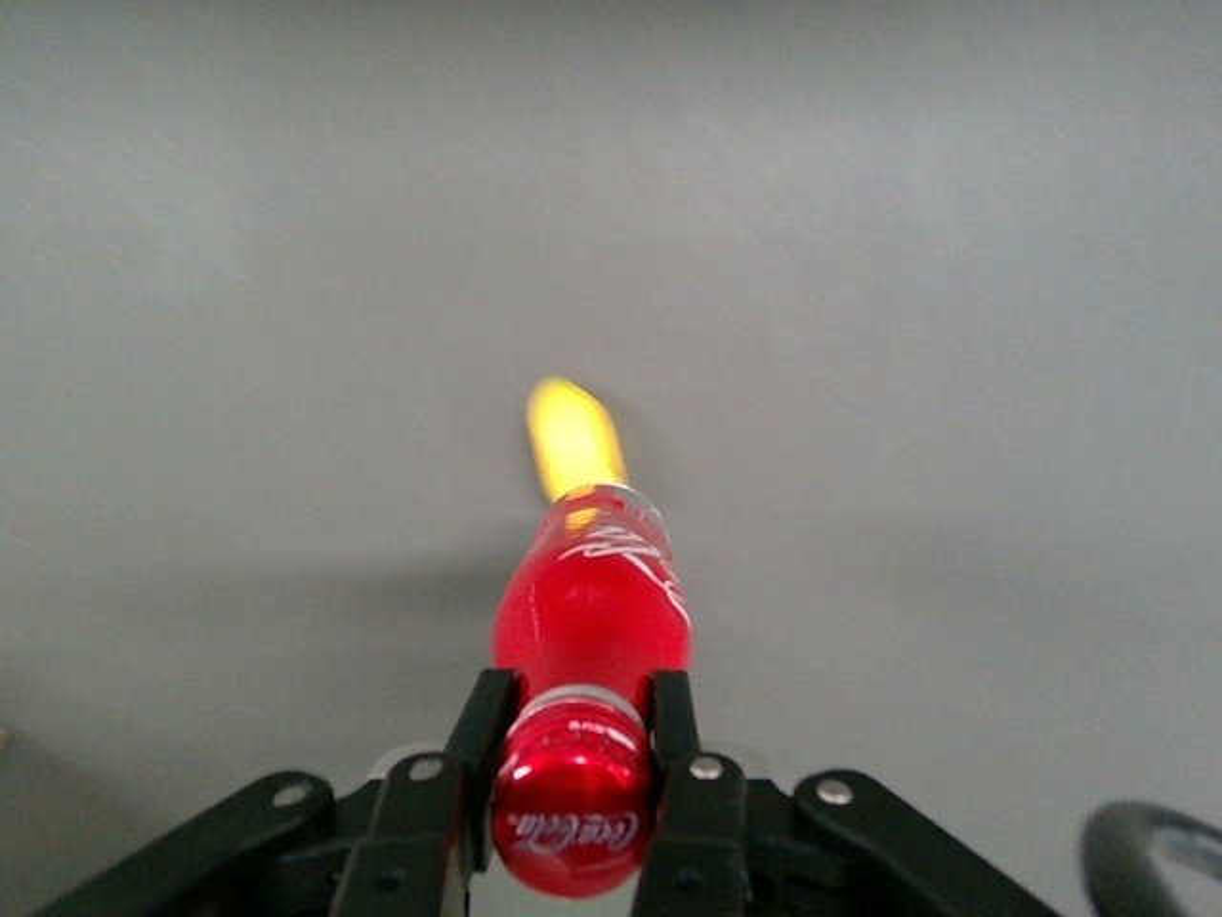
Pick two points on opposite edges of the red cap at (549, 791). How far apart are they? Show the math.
Actual size ~ 2.3 cm
Endpoints: (495, 791), (648, 791)
Size in the image = 648 - 495 = 153 px
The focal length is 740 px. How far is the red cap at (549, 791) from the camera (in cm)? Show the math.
Distance = focal length * actual size / size in the image = 740 * 2.3 / 153 = 11.1 cm
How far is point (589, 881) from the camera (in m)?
0.111
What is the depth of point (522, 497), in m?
0.478
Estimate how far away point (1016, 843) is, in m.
0.517
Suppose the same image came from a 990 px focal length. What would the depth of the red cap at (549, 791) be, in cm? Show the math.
Distance = focal length * actual size / size in the image = 990 * 2.3 / 153 = 14.9 cm
